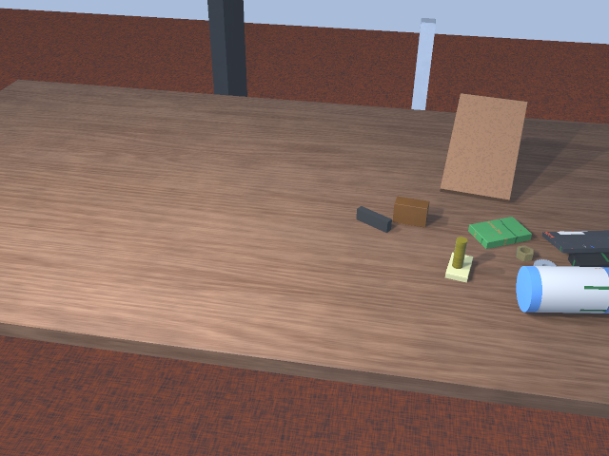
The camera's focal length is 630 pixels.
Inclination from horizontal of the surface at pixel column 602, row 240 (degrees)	15
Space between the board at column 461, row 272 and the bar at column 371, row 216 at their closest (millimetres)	123
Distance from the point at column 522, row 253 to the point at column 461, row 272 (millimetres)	123
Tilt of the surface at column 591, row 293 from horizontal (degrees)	59
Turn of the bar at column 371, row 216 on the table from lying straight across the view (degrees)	41
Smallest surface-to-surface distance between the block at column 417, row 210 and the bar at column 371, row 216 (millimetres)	22
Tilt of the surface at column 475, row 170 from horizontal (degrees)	40
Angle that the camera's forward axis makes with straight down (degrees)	57
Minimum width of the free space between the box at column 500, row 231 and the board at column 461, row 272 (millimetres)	47
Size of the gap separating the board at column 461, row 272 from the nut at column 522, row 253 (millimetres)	76
